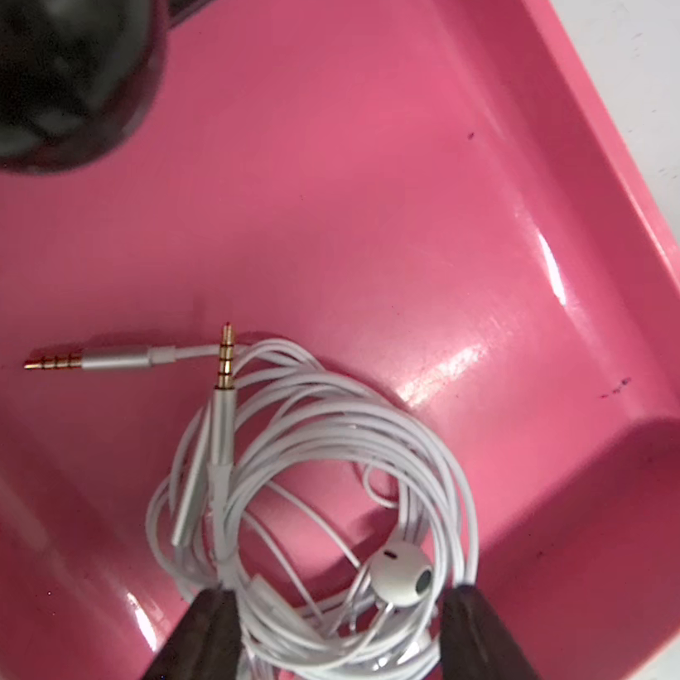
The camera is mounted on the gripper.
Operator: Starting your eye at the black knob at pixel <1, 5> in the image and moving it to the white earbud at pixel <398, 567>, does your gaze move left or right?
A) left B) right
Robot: B
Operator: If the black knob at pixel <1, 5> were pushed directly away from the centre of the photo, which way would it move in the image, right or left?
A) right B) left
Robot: B
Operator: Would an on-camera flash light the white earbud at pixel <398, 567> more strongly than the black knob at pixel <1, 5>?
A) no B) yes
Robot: A
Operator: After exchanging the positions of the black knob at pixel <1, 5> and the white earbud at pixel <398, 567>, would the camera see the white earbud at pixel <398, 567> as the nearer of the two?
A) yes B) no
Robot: A
